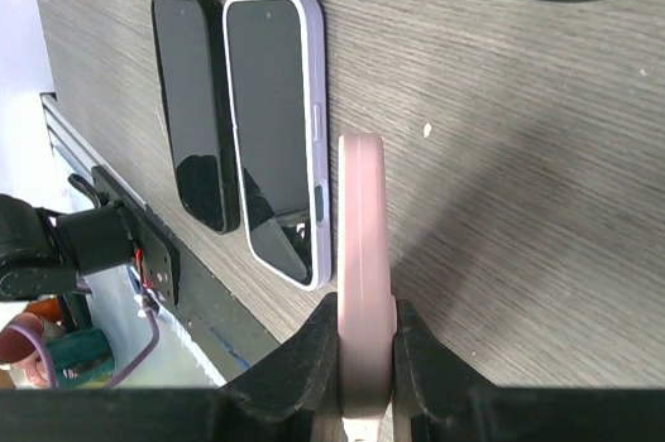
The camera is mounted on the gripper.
With y growing downward, would a filter keeping objects whose y is greater than the y of the pink-cased phone at (368,323) keep the black phone at (189,37)? Return JSON.
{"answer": "no"}

If the pink-cased phone at (368,323) were shoved sideways into the black phone at (189,37), which side of the pink-cased phone at (368,323) would take the hit, left or right, as the camera sees it? Return JSON.
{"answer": "left"}

If the image were wrongly displayed as its mirror image, which way would one look from the pink-cased phone at (368,323) to find the black phone at (189,37), right or left? Return JSON.
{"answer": "right"}

